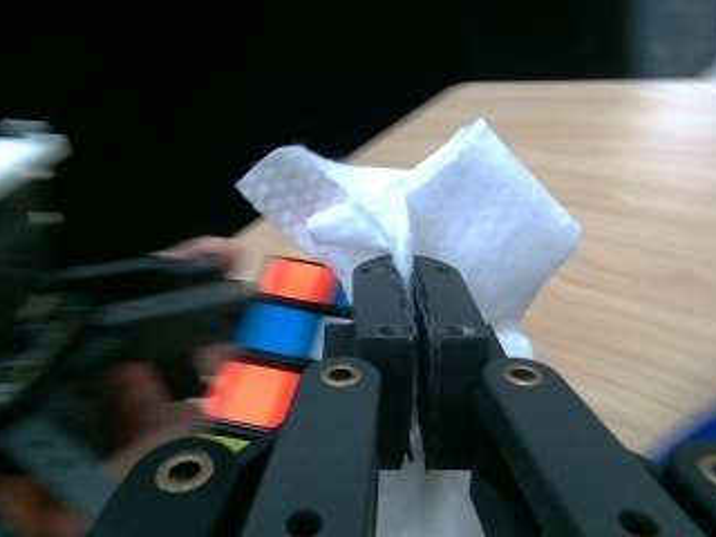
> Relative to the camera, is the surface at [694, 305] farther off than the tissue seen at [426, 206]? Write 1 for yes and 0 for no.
1
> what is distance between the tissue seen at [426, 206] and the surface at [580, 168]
around 316 mm
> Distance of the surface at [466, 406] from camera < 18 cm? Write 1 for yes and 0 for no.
1
